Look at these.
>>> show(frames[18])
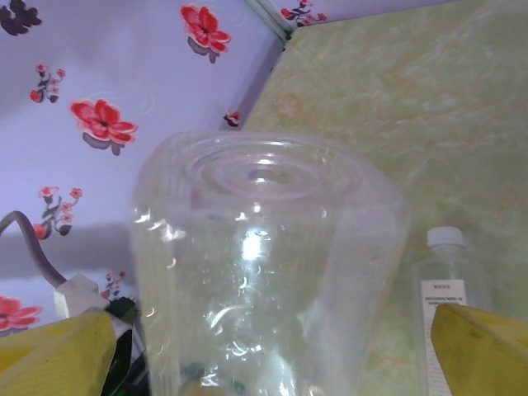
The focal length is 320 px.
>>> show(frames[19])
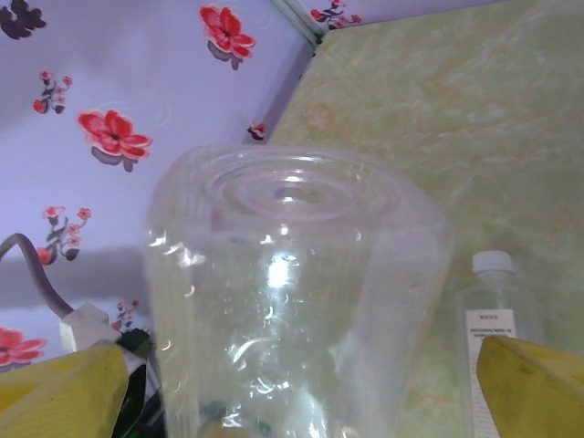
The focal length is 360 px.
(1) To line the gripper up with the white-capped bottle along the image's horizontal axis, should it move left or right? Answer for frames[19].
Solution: Right
